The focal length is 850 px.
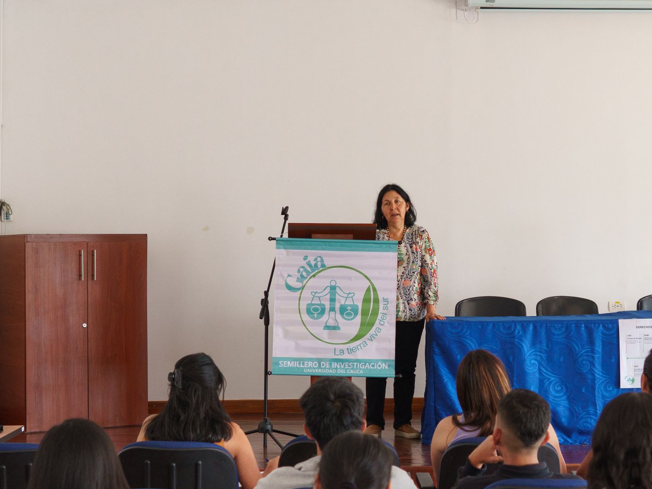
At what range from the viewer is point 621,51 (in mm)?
6750

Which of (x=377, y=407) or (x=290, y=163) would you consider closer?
(x=377, y=407)

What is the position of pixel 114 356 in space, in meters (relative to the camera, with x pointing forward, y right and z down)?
(6.46, -1.55, 0.83)

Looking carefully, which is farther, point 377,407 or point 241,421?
point 241,421

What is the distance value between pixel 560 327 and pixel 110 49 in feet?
13.7

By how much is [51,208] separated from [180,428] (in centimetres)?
415

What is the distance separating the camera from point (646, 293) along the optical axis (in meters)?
6.81

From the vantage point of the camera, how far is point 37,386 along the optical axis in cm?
619

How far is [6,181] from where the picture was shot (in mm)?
6962

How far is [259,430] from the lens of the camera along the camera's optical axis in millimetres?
5492

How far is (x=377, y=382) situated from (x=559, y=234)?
2230 millimetres

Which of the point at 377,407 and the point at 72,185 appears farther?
the point at 72,185

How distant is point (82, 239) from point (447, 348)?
288cm

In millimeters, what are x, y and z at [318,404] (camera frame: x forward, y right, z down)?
(2804, -24, 524)

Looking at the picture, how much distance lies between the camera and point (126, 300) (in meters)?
6.54

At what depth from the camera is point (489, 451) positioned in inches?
113

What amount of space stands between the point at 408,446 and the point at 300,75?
3.09m

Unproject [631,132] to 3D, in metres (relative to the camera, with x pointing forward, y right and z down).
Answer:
(6.78, 2.50, -0.92)

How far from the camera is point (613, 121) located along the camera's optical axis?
6778 mm

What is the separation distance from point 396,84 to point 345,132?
562 mm

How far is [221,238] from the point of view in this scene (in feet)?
22.7
